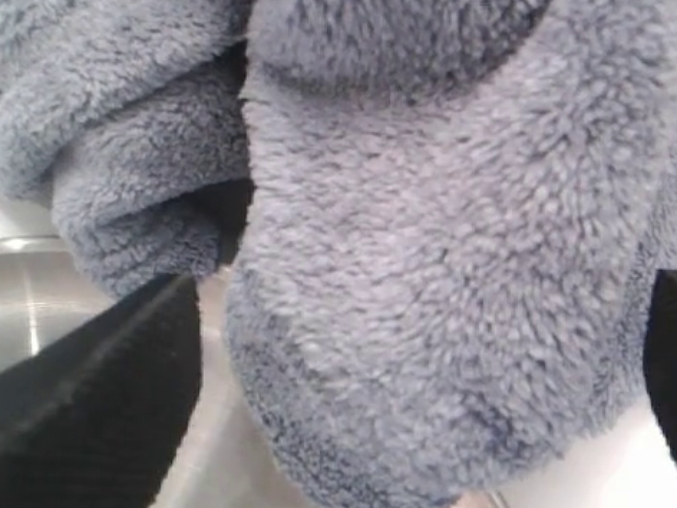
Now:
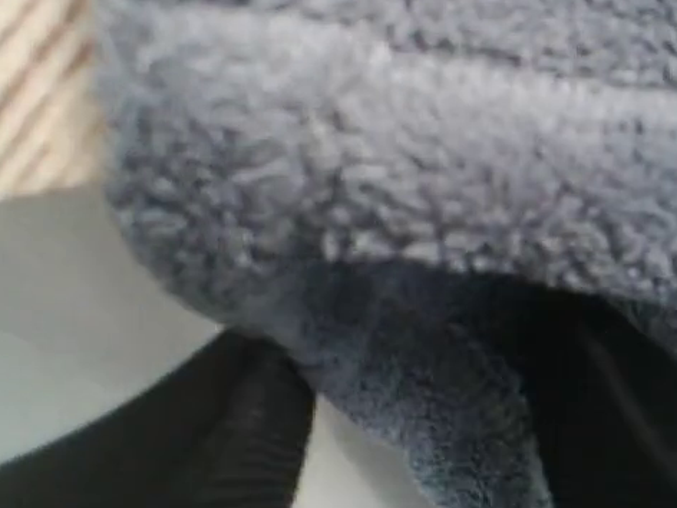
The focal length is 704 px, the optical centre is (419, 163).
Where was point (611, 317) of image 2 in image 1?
on the gripper
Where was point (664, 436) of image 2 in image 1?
on the gripper
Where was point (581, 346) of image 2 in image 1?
on the gripper
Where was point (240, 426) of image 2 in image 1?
on the gripper
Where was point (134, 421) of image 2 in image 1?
on the gripper
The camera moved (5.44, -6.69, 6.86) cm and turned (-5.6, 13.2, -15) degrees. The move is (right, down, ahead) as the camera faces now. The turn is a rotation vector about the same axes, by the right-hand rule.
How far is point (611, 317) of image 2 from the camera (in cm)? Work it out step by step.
In image 1: it moves with the camera, so can't triangulate
Depth ≈ 9.8 cm
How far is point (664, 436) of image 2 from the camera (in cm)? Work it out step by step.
In image 1: it moves with the camera, so can't triangulate
Depth ≈ 6.8 cm
